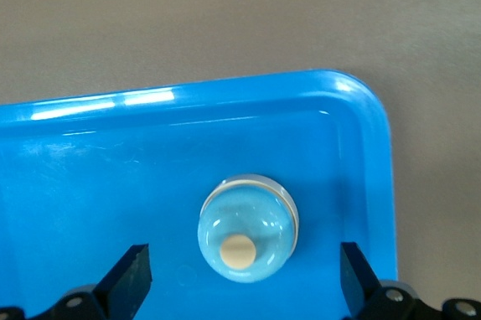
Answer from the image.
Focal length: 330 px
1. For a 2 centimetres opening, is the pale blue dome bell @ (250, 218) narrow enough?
No.
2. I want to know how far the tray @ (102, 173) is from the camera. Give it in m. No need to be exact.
Around 0.23 metres.
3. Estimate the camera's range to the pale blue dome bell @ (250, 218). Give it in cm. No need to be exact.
Around 18 centimetres.
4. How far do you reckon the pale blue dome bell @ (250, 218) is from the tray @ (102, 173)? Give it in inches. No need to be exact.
Around 5 inches.
